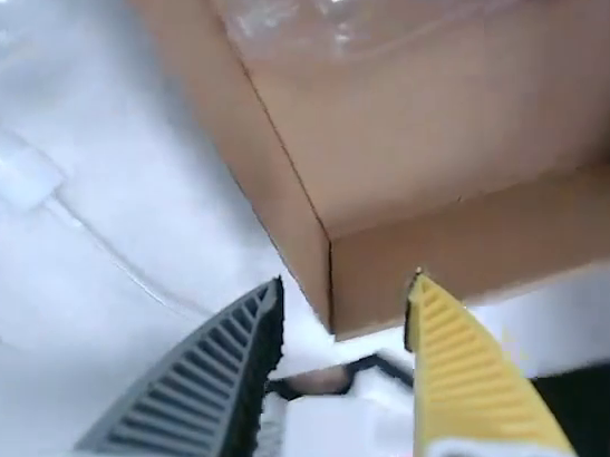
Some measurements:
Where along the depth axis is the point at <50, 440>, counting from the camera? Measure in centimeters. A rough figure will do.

29 cm.

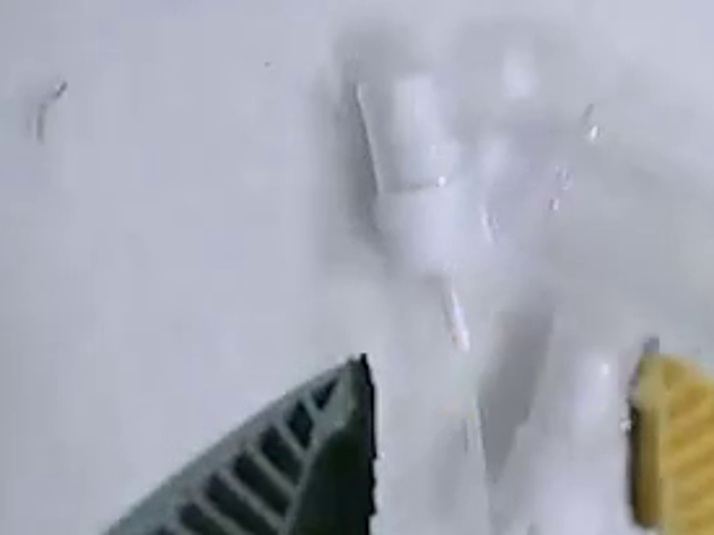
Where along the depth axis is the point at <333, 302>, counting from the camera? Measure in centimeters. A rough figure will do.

26 cm.

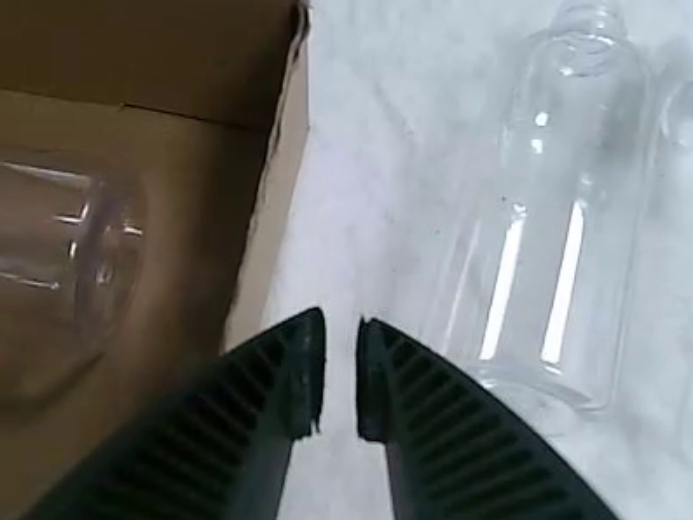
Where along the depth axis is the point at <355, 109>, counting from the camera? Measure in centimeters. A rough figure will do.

22 cm.

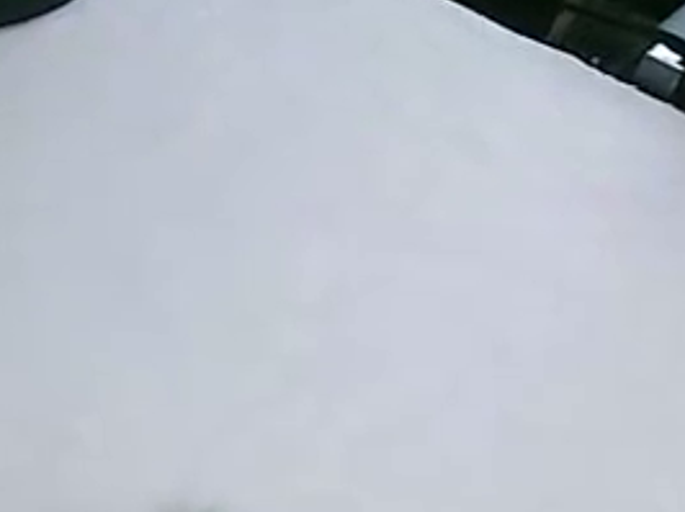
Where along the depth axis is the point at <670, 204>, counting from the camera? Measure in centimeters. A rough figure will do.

42 cm.

